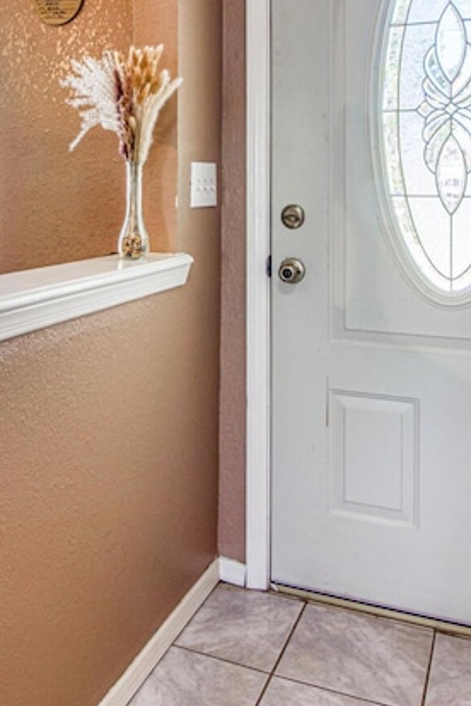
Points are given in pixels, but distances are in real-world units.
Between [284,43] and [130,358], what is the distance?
1.00 m

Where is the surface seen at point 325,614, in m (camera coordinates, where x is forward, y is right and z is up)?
(2.31, 0.23, -0.68)

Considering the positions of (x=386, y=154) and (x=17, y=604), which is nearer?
(x=17, y=604)

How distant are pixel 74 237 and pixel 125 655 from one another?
1152 millimetres

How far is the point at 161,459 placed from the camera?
2003 millimetres

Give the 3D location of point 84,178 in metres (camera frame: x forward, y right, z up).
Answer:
(2.30, -0.48, 0.55)

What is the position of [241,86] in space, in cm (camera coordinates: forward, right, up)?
(210, 2, 77)

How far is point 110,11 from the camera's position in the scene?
7.12ft

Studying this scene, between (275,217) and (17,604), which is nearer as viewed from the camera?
(17,604)

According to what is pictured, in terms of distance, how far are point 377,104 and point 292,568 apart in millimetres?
1342

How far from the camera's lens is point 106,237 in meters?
2.31

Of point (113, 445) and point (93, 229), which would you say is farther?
point (93, 229)

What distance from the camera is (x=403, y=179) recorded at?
6.66 ft

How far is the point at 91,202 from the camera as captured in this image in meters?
2.31

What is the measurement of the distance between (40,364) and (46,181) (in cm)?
112

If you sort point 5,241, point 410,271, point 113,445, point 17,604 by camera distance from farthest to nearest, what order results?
point 5,241 → point 410,271 → point 113,445 → point 17,604

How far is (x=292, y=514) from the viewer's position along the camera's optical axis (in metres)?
2.35

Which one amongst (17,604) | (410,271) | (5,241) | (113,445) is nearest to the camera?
(17,604)

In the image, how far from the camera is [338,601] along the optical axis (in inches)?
92.9

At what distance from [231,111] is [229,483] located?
3.61 ft

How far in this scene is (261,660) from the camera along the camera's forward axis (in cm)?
211

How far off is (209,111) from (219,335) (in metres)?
0.66

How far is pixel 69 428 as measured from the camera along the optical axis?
1.56 meters
